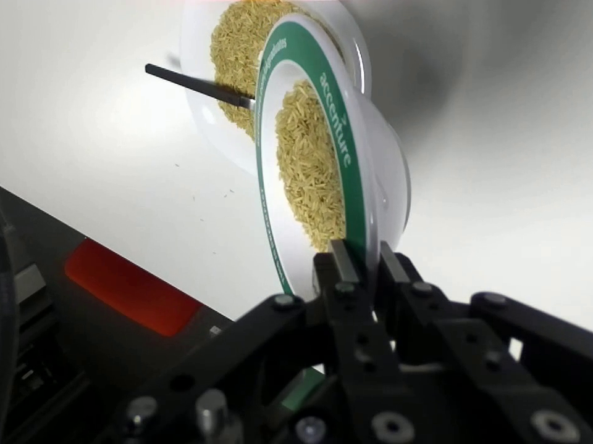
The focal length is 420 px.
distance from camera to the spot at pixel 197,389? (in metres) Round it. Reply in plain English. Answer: Roughly 0.09 m.
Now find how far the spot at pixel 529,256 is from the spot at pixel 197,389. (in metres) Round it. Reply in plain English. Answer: Roughly 0.38 m.
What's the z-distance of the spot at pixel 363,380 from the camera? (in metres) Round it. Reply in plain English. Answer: The camera is 0.08 m from the spot at pixel 363,380.
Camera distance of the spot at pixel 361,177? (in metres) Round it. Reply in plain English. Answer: I'd estimate 0.14 m.
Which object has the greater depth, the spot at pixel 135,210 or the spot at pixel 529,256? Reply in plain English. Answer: I think the spot at pixel 135,210.
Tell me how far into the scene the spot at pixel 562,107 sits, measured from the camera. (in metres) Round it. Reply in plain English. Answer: The depth is 0.31 m.
